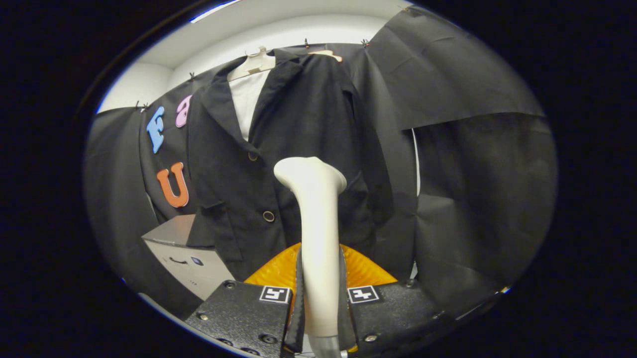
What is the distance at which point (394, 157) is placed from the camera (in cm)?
74.3

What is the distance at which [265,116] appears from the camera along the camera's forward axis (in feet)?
0.856

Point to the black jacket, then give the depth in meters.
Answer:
(298, 149), 0.274 meters

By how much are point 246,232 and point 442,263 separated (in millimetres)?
914

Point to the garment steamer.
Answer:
(314,233)

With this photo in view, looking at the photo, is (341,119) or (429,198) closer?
(341,119)

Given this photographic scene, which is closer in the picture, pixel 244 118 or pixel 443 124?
pixel 244 118

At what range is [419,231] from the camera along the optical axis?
2.327 feet

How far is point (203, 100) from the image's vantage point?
235mm

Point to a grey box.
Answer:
[191, 258]

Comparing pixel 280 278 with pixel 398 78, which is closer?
pixel 280 278

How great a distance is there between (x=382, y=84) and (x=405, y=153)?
447mm

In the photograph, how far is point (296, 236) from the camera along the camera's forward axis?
0.280 meters

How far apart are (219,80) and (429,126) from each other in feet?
2.648

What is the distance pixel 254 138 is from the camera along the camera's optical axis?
26.6 cm

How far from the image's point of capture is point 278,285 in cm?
7.1

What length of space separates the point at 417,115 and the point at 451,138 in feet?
0.620

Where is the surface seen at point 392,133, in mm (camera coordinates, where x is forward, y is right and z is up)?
(718, 348, 276)

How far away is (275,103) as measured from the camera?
0.843 ft

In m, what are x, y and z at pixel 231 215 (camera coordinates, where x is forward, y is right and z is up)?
(0.269, -0.178, -0.076)
